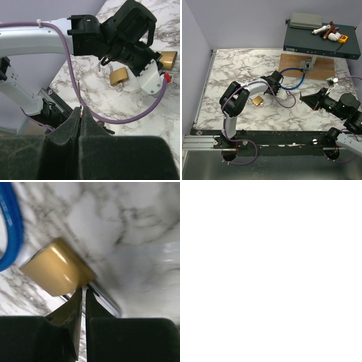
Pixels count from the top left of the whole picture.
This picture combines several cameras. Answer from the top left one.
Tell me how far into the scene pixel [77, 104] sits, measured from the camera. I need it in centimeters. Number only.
61.2
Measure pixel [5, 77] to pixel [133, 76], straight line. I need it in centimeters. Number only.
38.2
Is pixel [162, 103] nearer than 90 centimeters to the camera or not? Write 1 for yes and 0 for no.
1
